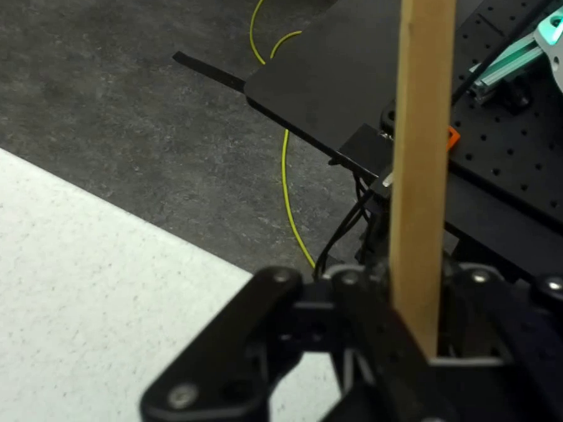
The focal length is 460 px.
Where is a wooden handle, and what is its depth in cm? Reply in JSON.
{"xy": [425, 207], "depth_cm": 13.5}
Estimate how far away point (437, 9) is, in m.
0.130
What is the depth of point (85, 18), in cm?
166.4
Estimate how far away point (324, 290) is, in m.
0.129
